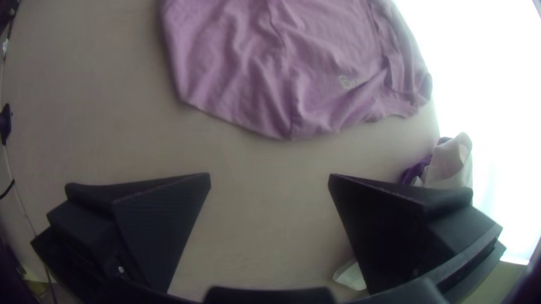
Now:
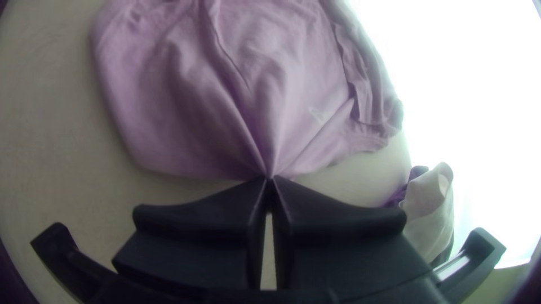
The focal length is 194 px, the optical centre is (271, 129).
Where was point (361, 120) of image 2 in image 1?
[394, 88]
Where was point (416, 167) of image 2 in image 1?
[442, 138]
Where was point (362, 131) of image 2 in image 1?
[395, 97]
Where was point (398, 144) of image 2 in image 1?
[427, 113]
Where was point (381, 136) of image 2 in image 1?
[412, 104]
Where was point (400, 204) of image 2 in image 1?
[426, 168]
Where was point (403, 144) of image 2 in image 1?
[432, 113]
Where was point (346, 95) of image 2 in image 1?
[380, 66]
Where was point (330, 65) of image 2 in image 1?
[366, 39]
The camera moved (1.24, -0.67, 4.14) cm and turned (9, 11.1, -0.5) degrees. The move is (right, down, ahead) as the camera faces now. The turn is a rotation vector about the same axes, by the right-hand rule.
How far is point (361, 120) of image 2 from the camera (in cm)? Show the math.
Same point in image 1: (394, 88)
Lens distortion: too large to triangulate
Depth by eye ≈ 22.2 cm
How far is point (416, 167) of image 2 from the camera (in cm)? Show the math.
Same point in image 1: (442, 138)
Lens distortion: too large to triangulate
Depth by eye ≈ 29.1 cm
